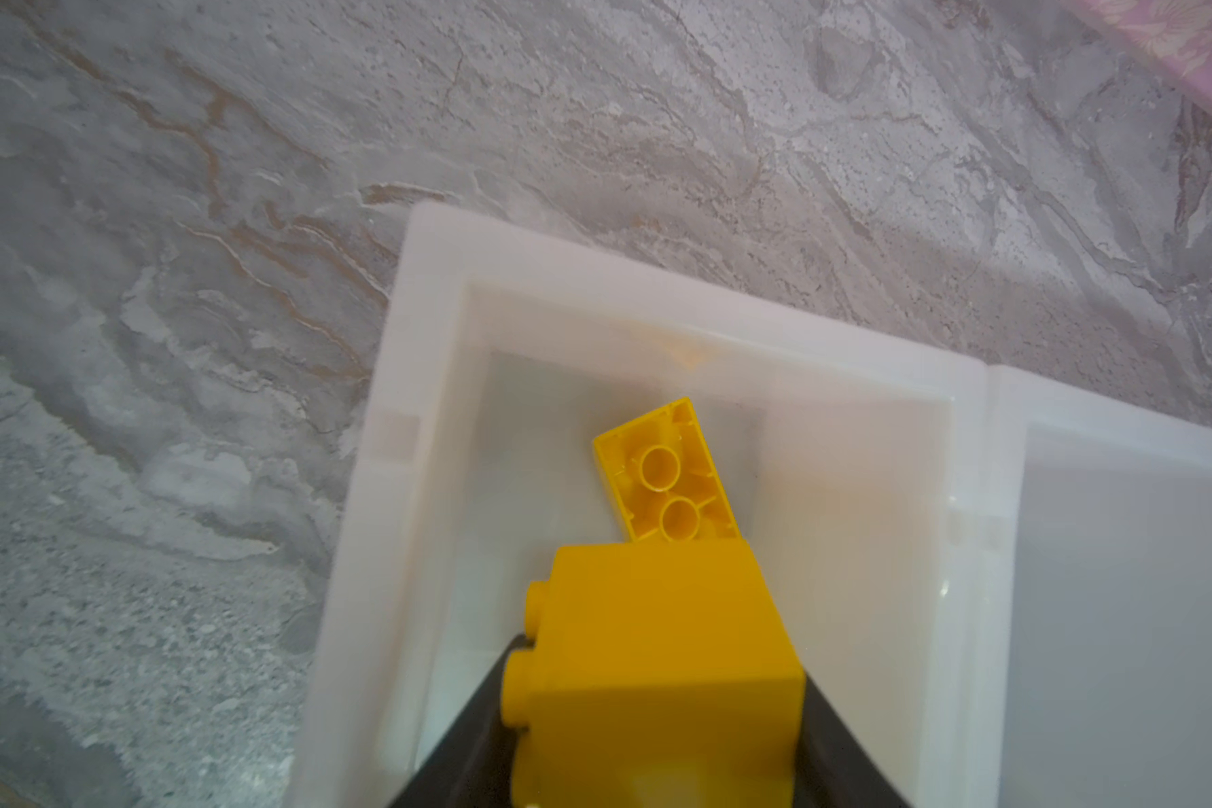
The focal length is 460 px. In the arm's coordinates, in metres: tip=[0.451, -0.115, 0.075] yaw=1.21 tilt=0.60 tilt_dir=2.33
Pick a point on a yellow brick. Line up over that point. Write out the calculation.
Yellow brick: at (649, 600)
Going straight down, the gripper lands at: (643, 657)
Gap right in the picture ≈ -0.004 m
Gap up in the picture ≈ 0.018 m
Picture right, in the arm's axes = (cos(yaw), sin(yaw)) = (cos(1.21), sin(1.21)) = (0.353, 0.936)
Picture up, in the arm's axes = (-sin(yaw), cos(yaw)) = (-0.936, 0.353)
Move = gap right × picture right + gap up × picture up = -0.004 × (0.353, 0.936) + 0.018 × (-0.936, 0.353) = (-0.018, 0.003) m
Goal = tip + move = (0.451, -0.115) + (-0.018, 0.003) = (0.433, -0.112) m
Length of the move = √((-0.018)² + 0.003²) = 0.018 m
Lined up already (within 0.02 m)? 0.018 < 0.02, so yes
